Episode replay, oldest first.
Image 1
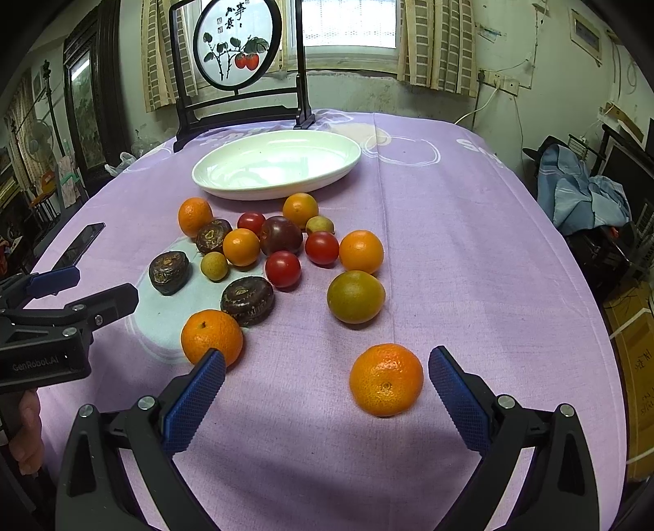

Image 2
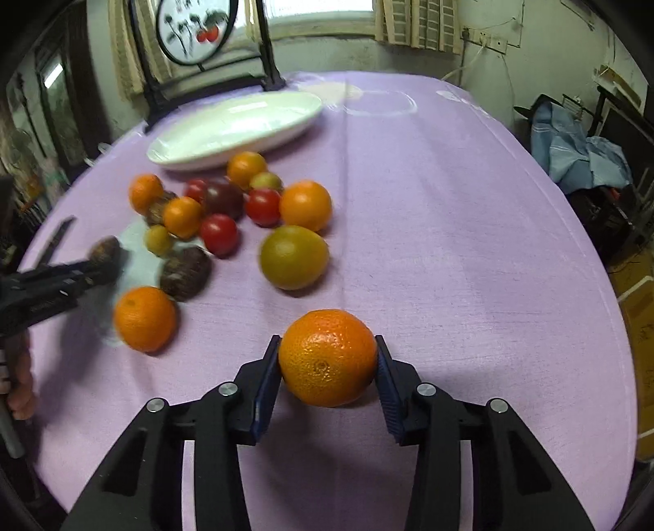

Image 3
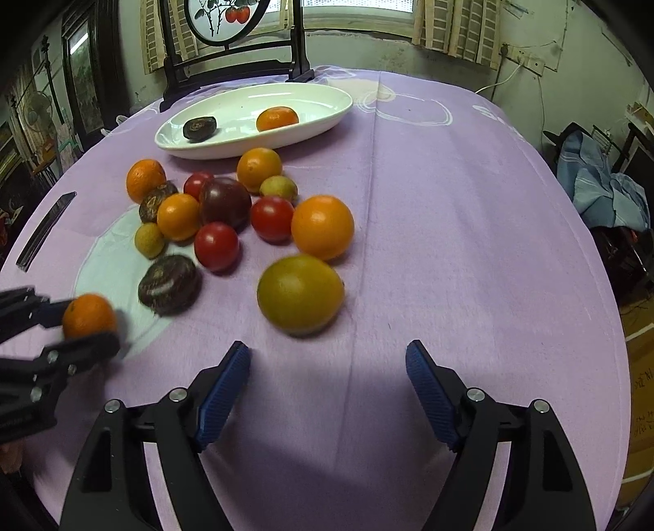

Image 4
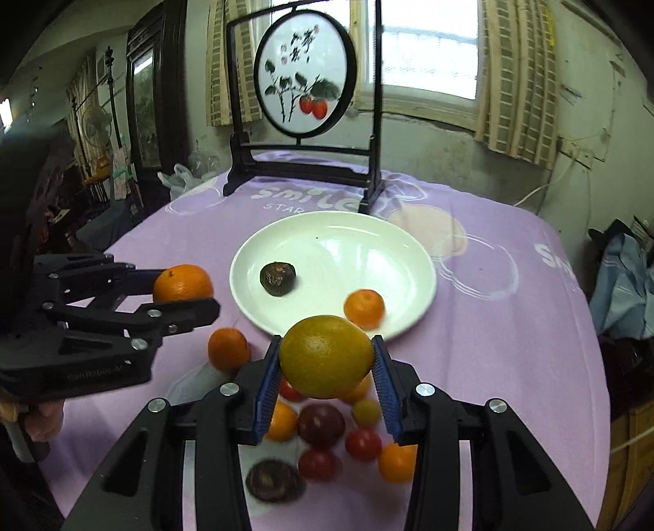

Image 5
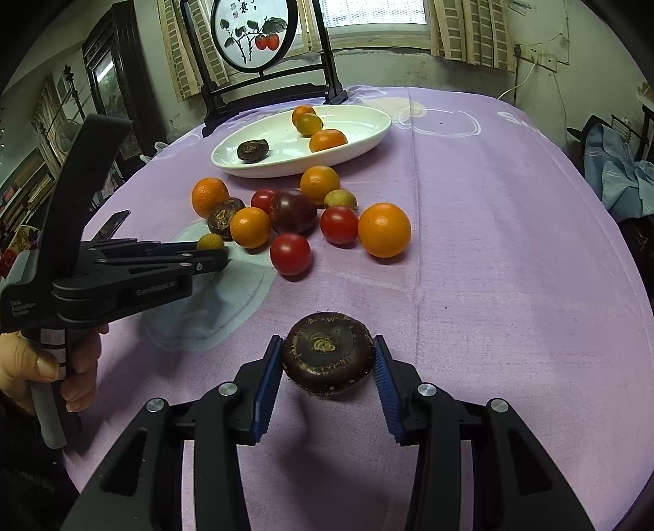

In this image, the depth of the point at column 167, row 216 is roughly 282 mm.
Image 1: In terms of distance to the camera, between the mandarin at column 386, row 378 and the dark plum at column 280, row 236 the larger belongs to the dark plum.
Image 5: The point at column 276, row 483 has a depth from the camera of 95 mm.
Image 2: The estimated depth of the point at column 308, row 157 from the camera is 248 mm.
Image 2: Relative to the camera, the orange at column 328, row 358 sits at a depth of 96 mm.
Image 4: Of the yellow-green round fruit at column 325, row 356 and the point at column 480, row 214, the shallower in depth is the yellow-green round fruit at column 325, row 356.
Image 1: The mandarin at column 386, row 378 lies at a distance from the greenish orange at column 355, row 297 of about 59 mm.
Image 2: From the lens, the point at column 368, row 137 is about 263 mm away.
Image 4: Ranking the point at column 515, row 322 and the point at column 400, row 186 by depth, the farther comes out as the point at column 400, row 186.
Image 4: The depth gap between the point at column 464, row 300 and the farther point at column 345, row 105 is 69 mm.
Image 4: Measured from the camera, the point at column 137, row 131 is 1147 mm away.
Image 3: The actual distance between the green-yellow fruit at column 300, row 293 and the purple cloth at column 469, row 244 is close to 126 mm.
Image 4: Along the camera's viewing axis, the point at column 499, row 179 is 831 mm out.
